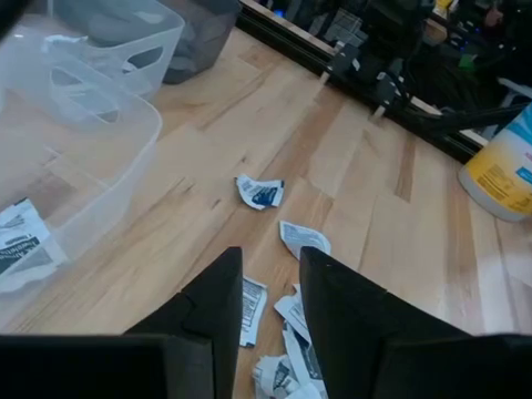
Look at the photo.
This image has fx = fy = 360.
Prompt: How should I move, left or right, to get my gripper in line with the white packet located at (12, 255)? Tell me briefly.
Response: left

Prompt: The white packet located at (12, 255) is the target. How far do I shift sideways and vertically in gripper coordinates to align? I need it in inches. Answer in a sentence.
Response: Move the gripper 5.6 inches left and 1.7 inches down.

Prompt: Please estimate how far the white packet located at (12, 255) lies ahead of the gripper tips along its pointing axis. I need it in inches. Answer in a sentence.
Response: I'd say 3.4 inches.

